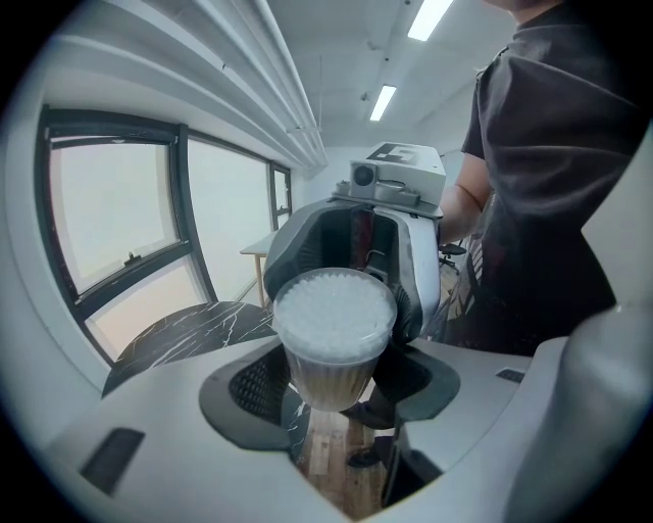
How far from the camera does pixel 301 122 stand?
137.0 cm

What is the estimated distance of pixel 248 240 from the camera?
6.020 feet

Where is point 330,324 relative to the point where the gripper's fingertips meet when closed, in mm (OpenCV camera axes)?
(-7, -21, -37)

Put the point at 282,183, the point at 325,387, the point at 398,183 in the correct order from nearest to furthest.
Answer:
the point at 325,387
the point at 398,183
the point at 282,183

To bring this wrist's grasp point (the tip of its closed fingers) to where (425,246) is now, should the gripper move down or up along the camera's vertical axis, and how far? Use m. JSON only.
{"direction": "up", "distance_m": 0.060}

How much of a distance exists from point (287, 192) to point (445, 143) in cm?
395.7

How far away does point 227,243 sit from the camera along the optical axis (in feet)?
4.67

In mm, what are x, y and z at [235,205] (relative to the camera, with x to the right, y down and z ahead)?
(-1033, -602, 1519)

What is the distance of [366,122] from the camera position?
3196mm

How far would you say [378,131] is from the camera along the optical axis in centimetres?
326.3

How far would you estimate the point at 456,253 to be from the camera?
7.157 ft

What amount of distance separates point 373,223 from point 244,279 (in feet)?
6.47

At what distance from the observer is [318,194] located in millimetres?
3899

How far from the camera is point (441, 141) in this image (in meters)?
2.73

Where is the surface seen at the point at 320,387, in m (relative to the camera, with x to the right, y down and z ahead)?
(-0.004, 0.076, 0.077)

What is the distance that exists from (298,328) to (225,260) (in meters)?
1.69

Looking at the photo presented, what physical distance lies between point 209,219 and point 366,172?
1.53 metres

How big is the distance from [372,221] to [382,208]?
0.02 meters

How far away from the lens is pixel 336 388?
7.5 centimetres

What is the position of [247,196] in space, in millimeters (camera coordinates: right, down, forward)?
(-1012, -795, 1735)

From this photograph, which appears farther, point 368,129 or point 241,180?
point 368,129

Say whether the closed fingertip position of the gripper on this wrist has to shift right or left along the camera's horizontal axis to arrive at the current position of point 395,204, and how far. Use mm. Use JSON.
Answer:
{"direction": "right", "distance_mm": 46}

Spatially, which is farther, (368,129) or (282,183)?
(368,129)

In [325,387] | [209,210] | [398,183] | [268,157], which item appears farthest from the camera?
[268,157]

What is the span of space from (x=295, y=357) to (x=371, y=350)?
0.128 feet

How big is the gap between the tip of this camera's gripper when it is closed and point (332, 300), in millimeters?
42

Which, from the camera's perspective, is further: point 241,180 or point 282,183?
point 282,183
